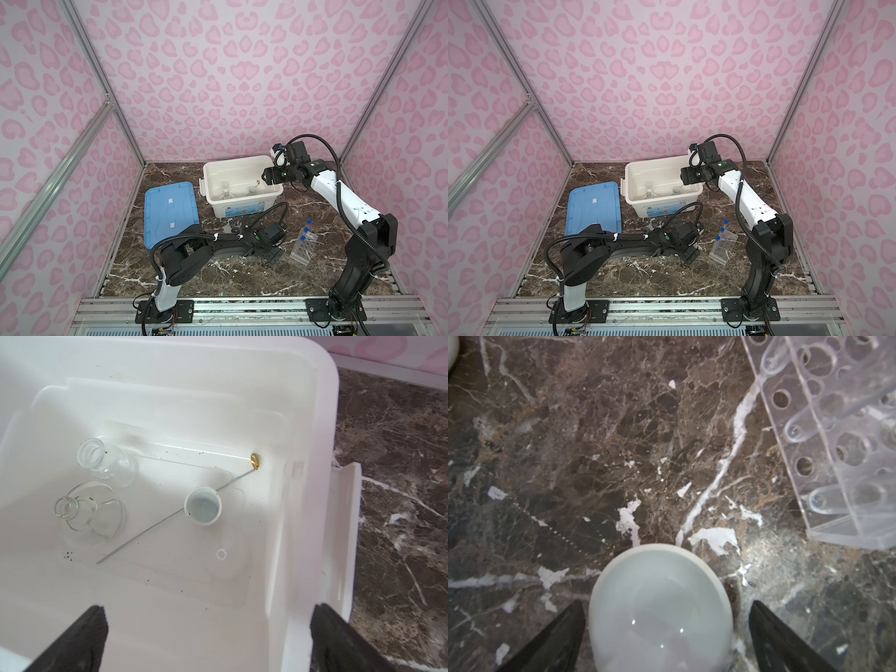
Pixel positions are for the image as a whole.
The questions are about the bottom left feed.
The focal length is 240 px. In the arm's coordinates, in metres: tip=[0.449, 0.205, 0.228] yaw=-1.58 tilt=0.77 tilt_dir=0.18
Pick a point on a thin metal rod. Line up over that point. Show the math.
Thin metal rod: at (147, 532)
Going straight down, the gripper lands at: (236, 576)
Offset right in the image: about -0.115 m
Offset up in the image: about 0.052 m
Image right, in the arm's axes = (cos(yaw), sin(yaw)) = (cos(-1.58), sin(-1.58)) = (-0.009, -1.000)
Image up, in the arm's axes = (-sin(yaw), cos(yaw)) = (1.000, -0.009)
Move = offset right * image right + offset up * image up = -0.115 * (-0.009, -1.000) + 0.052 * (1.000, -0.009) = (0.053, 0.115) m
New position = tip + move = (0.449, 0.205) + (0.053, 0.115) = (0.502, 0.320) m
Distance to move = sqrt(0.053^2 + 0.115^2) = 0.127 m
Lined up before the move (within 0.02 m)? 0.127 >= 0.02, so no
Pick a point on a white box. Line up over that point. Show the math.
White box: at (326, 419)
Going straight down, the gripper lands at: (236, 576)
Offset right in the image: about 0.070 m
Offset up in the image: about 0.097 m
Image right, in the arm's axes = (cos(yaw), sin(yaw)) = (cos(-1.58), sin(-1.58)) = (-0.009, -1.000)
Image up, in the arm's axes = (-sin(yaw), cos(yaw)) = (1.000, -0.009)
Move = offset right * image right + offset up * image up = 0.070 * (-0.009, -1.000) + 0.097 * (1.000, -0.009) = (0.096, -0.071) m
New position = tip + move = (0.449, 0.205) + (0.096, -0.071) = (0.545, 0.134) m
Distance to move = sqrt(0.096^2 + (-0.071)^2) = 0.119 m
Lined up before the move (within 0.02 m)? 0.119 >= 0.02, so no
